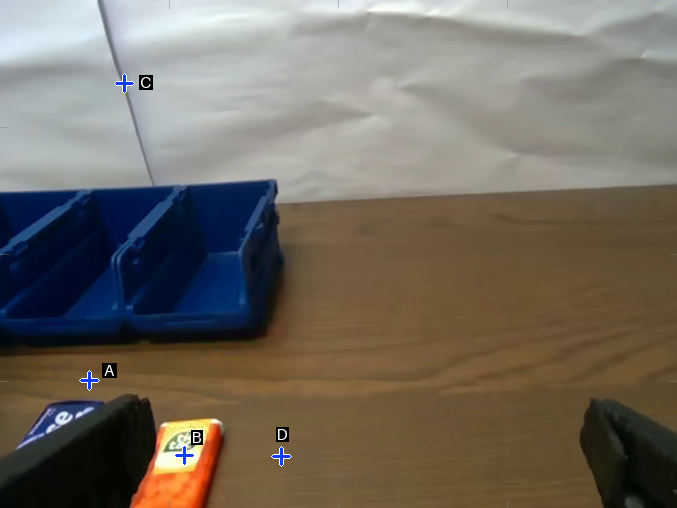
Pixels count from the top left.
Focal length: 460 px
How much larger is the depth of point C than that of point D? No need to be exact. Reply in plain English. About 0.26 metres.
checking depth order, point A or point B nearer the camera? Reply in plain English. The closer one is point B.
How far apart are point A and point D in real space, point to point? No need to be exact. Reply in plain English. Just about 0.17 metres.
